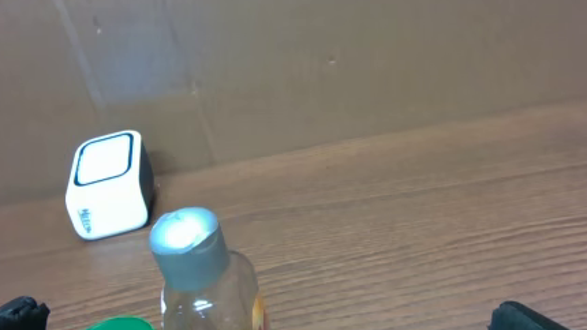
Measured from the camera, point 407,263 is 15.0 in away.
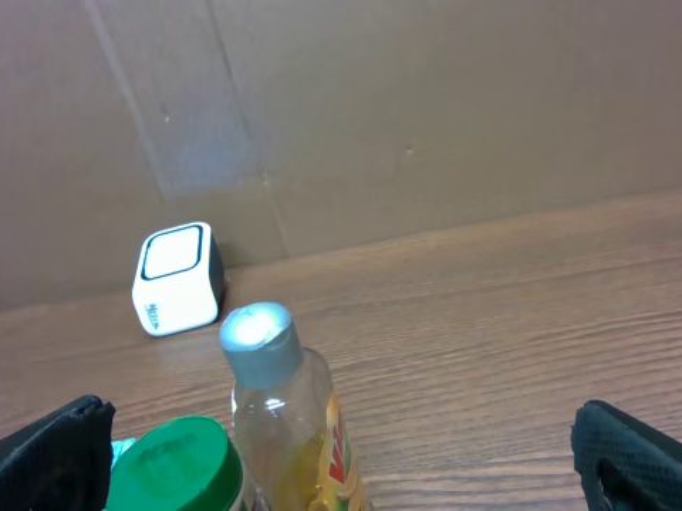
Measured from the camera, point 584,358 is 13.8 in away.
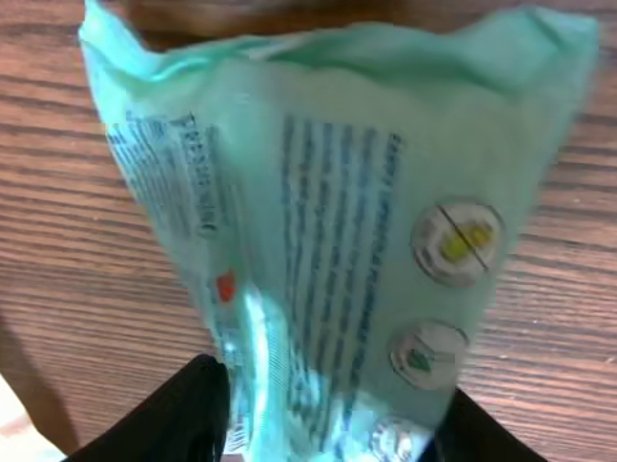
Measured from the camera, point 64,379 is 6.1 in away.
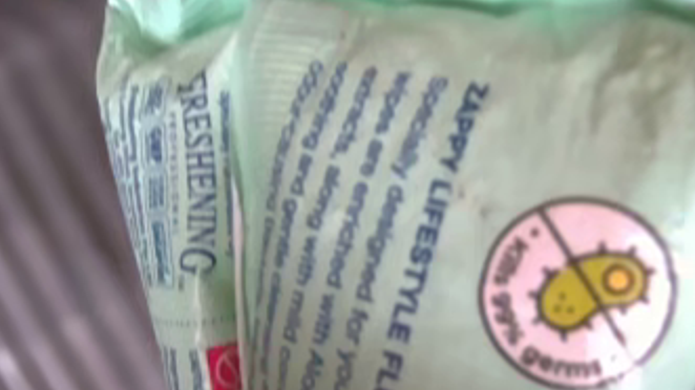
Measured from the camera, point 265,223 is 2.8 in away.
